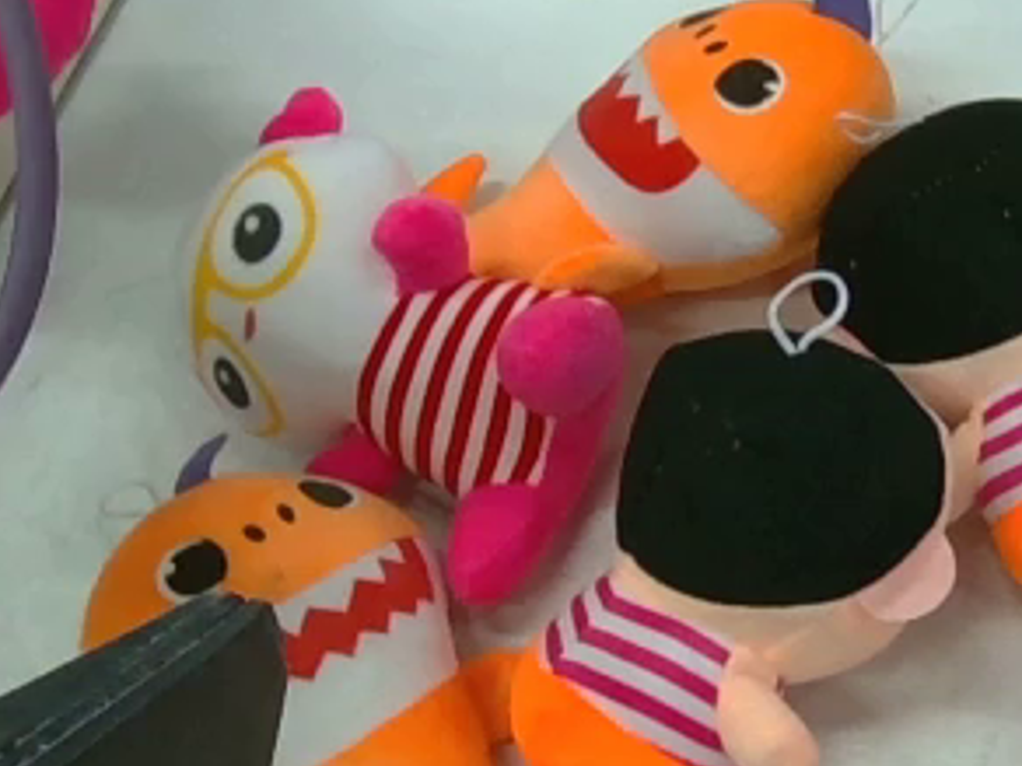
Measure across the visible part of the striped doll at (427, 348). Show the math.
Real size: about 16.8 cm
Edges: (222, 188), (589, 475)
Size in pixels = sqrt((589 - 222)^2 + (475 - 188)^2) = 466 px
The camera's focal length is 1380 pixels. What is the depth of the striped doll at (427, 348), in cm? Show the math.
Distance from the camera = focal length * real size / size in pixels = 1380 * 16.8 / 466 = 49.8 cm
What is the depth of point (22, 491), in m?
0.595
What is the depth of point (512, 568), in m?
0.486
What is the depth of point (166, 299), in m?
0.623
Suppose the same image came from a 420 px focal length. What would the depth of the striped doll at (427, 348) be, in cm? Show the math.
Distance from the camera = focal length * real size / size in pixels = 420 * 16.8 / 466 = 15.1 cm
